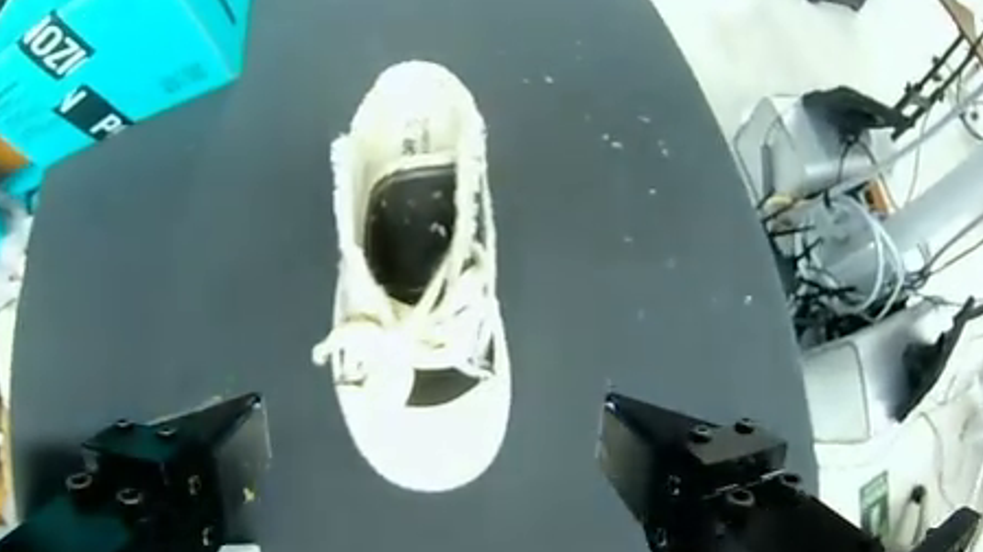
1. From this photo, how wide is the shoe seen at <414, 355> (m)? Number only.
0.076
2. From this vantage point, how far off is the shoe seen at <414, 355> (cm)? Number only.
20.2
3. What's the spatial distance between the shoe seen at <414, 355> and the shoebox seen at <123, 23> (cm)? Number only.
33.9
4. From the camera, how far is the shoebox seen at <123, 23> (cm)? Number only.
28.0
